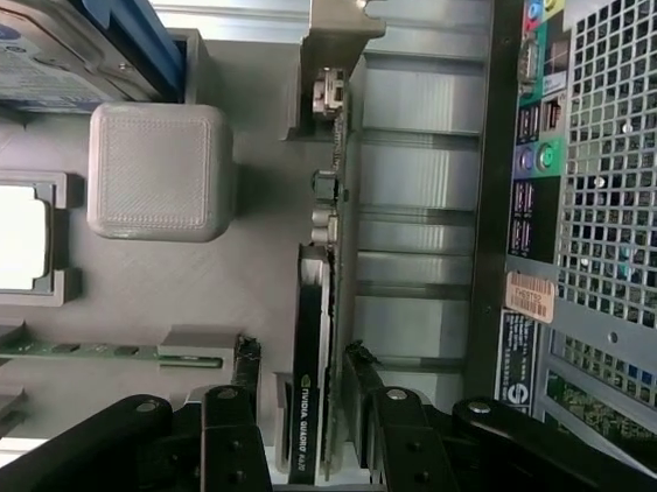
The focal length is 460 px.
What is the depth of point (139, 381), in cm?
23.4
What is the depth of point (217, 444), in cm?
8.3
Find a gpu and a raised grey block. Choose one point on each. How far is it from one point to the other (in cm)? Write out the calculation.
Gpu: at (313, 282), depth ≈ 16.3 cm
Raised grey block: at (159, 171), depth ≈ 9.4 cm
Difference in the image plane ≈ 4.9 cm
Depth difference = 16.3 - 9.4 = 6.9 cm
Total distance = √(difference in the image plane² + depth difference²) = √(4.9² + 6.9²) = 8.5 cm
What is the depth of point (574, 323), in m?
0.17
